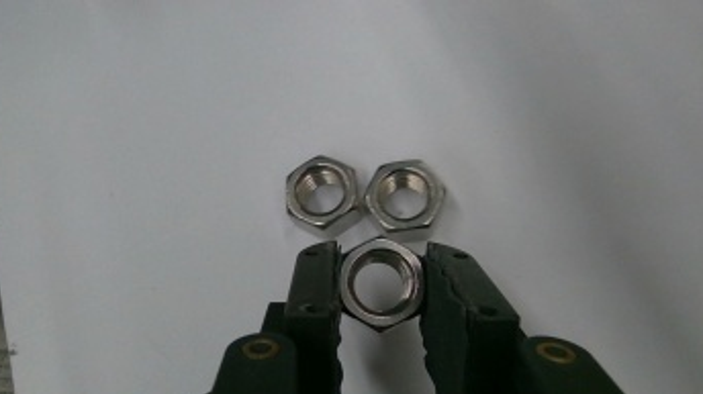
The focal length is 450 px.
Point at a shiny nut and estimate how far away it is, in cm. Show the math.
Location: (377, 250)
Opposite edges: (363, 243), (399, 321)
Size in the image = sqrt((399 - 363)^2 + (321 - 243)^2) = 86 px
Actual size: about 2.0 cm
Depth = focal length * actual size / size in the image = 450 * 2.0 / 86 = 10.5 cm
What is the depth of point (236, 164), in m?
0.15
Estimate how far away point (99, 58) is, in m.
0.17
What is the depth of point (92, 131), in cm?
15.8
